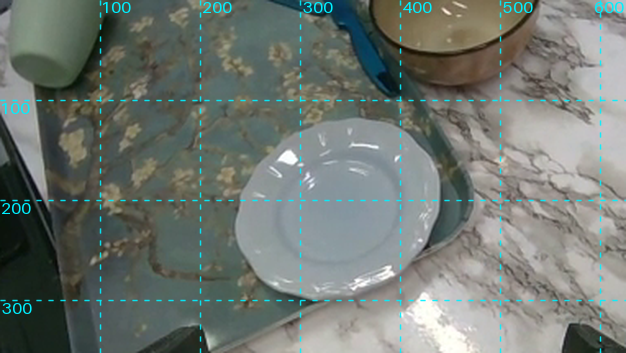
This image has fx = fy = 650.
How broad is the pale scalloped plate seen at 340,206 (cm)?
14.8 cm.
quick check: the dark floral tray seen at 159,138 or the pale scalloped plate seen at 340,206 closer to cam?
The pale scalloped plate.
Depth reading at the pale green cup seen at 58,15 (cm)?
57.6 cm.
